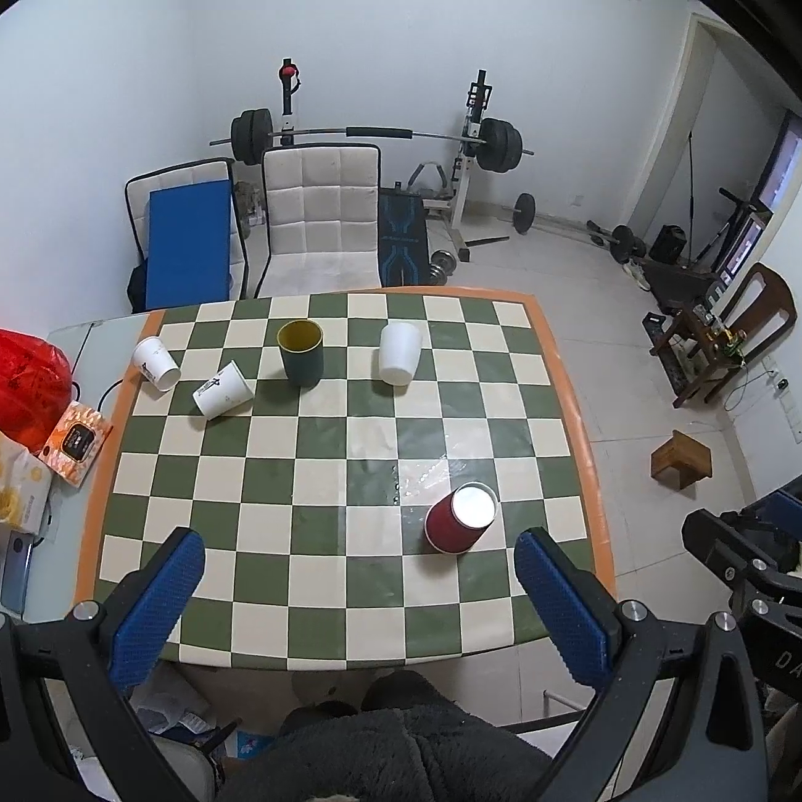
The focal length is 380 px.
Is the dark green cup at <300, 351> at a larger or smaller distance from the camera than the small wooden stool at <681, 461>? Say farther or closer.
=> closer
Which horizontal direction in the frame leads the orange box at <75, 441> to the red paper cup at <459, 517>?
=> right
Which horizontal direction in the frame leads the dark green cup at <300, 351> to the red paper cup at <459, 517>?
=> right
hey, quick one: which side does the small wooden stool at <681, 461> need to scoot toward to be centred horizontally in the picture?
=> left
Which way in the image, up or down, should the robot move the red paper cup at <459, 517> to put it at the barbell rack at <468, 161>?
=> up
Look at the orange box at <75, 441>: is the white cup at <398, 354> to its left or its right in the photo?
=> right
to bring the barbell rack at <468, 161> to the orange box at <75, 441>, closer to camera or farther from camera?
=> closer
